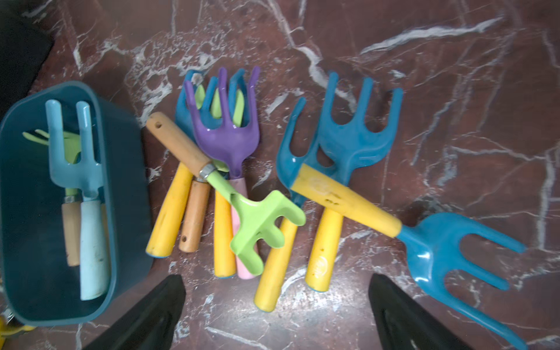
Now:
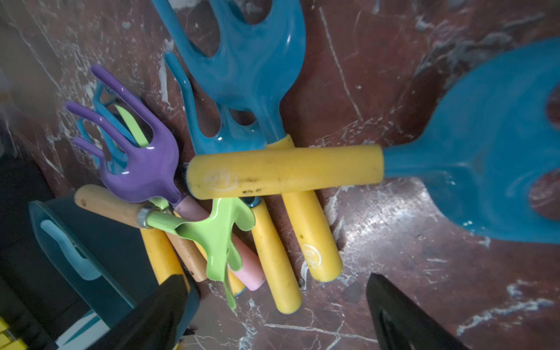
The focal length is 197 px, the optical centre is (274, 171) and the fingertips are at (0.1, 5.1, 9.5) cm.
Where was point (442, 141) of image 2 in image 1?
[423, 233]
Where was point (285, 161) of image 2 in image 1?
[358, 198]
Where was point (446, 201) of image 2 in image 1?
[413, 263]
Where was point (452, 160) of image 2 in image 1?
[426, 244]
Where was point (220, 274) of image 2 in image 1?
[238, 248]
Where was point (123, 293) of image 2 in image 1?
[111, 219]
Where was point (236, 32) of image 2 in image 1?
[360, 127]
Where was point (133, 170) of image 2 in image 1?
[218, 134]
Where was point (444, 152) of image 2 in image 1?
[423, 238]
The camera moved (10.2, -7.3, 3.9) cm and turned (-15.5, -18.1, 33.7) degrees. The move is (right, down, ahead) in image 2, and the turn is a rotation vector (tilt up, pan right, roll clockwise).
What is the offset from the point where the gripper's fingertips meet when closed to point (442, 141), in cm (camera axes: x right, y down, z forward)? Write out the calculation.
In image 1: (423, 233)
Lens distortion: small
Without the rotation = (423, 233) rotated by (15.5, 18.1, -33.7) degrees = (556, 39)
Disparity in x = 556 − 442 = 114 px
Pixels from centre = 556 − 274 = 282 px
Depth = (focal length × move right − pixels from centre × move ahead) / disparity = (197 × 10.2 − 282 × 3.9) / 114 = (2009.4 − 1099.8) / 114 = 909.6 / 114 = 8.0 cm
Right of the camera = (x − centre x) × depth / focal length = (442 − 274) × 8.0 / 197 = 6.8 cm
Down from the camera = (y − centre y) × depth / focal length = (141 − 171) × 8.0 / 197 = -1.2 cm
From the fingertips = (right, down, depth) − fingertips = (6.8, -1.2, 8.0) − (0.1, 5.1, 9.5) = (6.7, -6.3, -1.5) cm
Would closing now pinch that exact spot? no
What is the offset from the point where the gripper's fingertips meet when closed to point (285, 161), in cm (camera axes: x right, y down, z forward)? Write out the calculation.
In image 1: (358, 198)
Lens distortion: small
Without the rotation = (358, 198) rotated by (15.5, 18.1, -33.7) degrees = (432, 60)
Disparity in x = 432 − 285 = 147 px
Pixels from centre = 432 − 274 = 158 px
Depth = (focal length × move right − pixels from centre × move ahead) / disparity = (197 × 10.2 − 158 × 3.9) / 147 = (2009.4 − 616.2) / 147 = 1393.2 / 147 = 9.5 cm
Right of the camera = (x − centre x) × depth / focal length = (285 − 274) × 9.5 / 197 = 0.5 cm
Down from the camera = (y − centre y) × depth / focal length = (161 − 171) × 9.5 / 197 = -0.5 cm
From the fingertips = (right, down, depth) − fingertips = (0.5, -0.5, 9.5) − (0.1, 5.1, 9.5) = (0.4, -5.6, 0.0) cm
Would closing now pinch that exact spot? no
